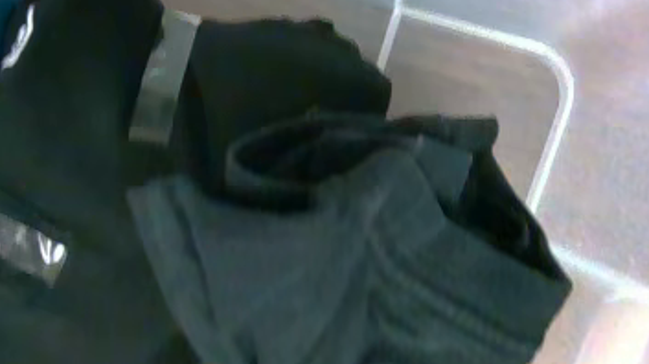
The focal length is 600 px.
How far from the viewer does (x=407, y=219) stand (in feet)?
0.550

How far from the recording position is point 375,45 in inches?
9.72

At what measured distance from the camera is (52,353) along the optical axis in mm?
189

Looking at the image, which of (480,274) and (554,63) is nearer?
(480,274)

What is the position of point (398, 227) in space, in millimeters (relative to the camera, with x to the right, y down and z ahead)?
(20, 13, 167)

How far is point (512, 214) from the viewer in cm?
18.7

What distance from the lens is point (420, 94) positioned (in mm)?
248

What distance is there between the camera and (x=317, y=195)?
0.541 feet

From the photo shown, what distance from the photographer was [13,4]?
8.01 inches

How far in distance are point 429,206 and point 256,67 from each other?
2.81 inches

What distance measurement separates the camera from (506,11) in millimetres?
249

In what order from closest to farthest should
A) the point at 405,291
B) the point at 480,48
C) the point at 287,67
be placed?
the point at 405,291 < the point at 287,67 < the point at 480,48

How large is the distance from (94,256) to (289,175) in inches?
2.74

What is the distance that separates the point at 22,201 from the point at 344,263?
0.342 feet

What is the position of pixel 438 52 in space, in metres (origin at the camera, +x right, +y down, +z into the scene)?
(0.044, -0.051, 0.248)

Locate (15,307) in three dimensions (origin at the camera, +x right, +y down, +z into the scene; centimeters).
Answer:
(-10.2, 4.2, 18.5)

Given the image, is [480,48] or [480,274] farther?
[480,48]

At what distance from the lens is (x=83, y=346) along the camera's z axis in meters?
0.188

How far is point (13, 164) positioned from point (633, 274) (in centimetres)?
23.6

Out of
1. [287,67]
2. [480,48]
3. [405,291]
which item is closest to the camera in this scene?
[405,291]

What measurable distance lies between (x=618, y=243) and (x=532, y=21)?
9.5cm

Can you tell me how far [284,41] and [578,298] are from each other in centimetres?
15.7
